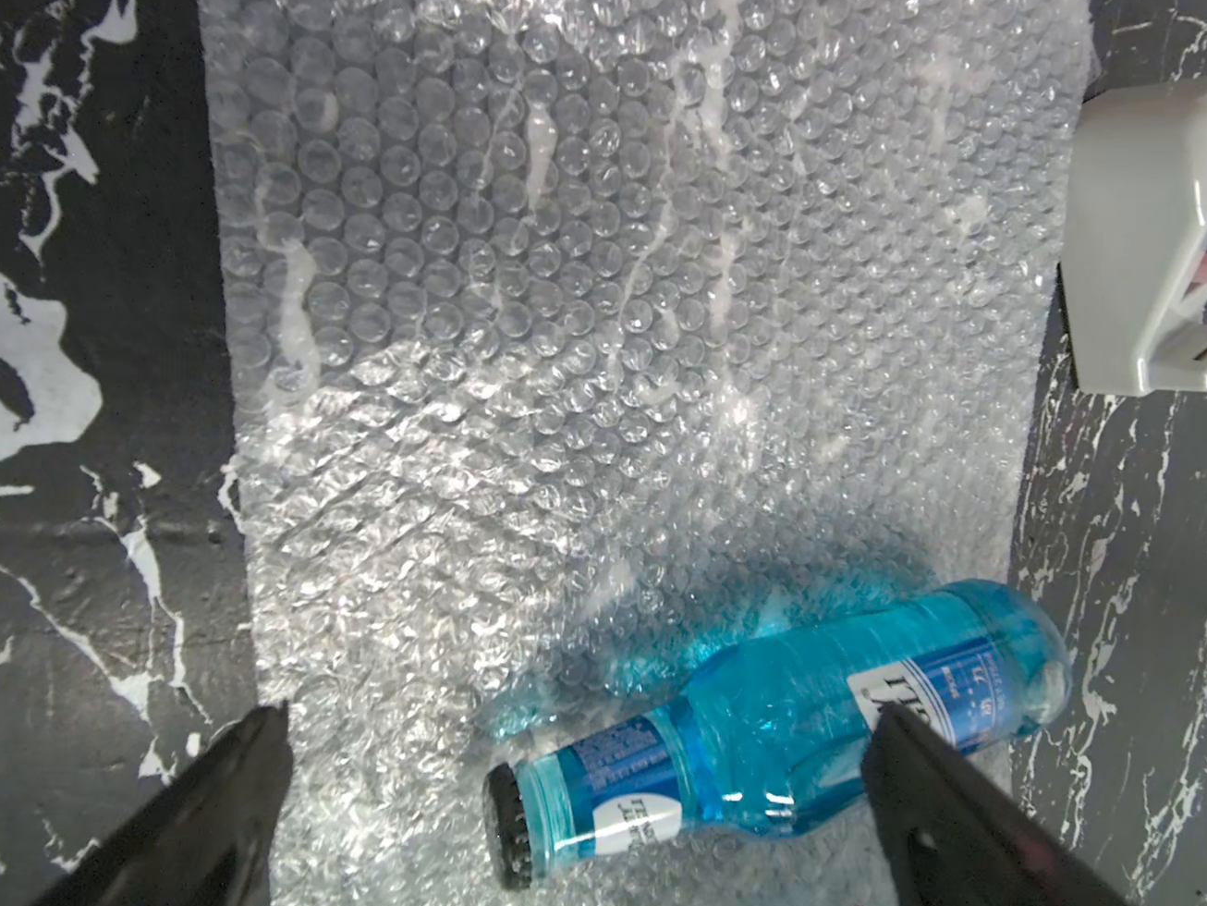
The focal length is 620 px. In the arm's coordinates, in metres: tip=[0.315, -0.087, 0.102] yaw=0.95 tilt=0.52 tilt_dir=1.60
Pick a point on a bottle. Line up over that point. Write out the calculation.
Bottle: pixel (748, 754)
Spot straight below the gripper: (449, 531)
Offset right in the image ≈ 0.077 m
Offset up in the image ≈ -0.063 m
Image right, in the arm's axes = (cos(yaw), sin(yaw)) = (cos(0.95), sin(0.95)) = (0.582, 0.813)
Image up, in the arm's axes = (-sin(yaw), cos(yaw)) = (-0.813, 0.582)
Move = offset right × image right + offset up × image up = 0.077 × (0.582, 0.813) + (-0.063) × (-0.813, 0.582) = (0.096, 0.026) m
New position = tip + move = (0.315, -0.087) + (0.096, 0.026) = (0.411, -0.061) m
Length of the move = √(0.096² + 0.026²) = 0.099 m
Lined up already (within 0.02 m)? 0.099 ≥ 0.02, so no
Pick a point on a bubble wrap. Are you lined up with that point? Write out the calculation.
Bubble wrap: pixel (643, 118)
Spot straight below the gripper: (449, 531)
Offset right in the image ≈ 0.060 m
Offset up in the image ≈ 0.109 m
Image right, in the arm's axes = (cos(yaw), sin(yaw)) = (cos(0.95), sin(0.95)) = (0.582, 0.813)
Image up, in the arm's axes = (-sin(yaw), cos(yaw)) = (-0.813, 0.582)
Move = offset right × image right + offset up × image up = 0.060 × (0.582, 0.813) + 0.109 × (-0.813, 0.582) = (-0.054, 0.112) m
New position = tip + move = (0.315, -0.087) + (-0.054, 0.112) = (0.261, 0.025) m
Length of the move = √((-0.054)² + 0.112²) = 0.124 m
Lined up (within 0.02 m)? 0.124 ≥ 0.02, so no
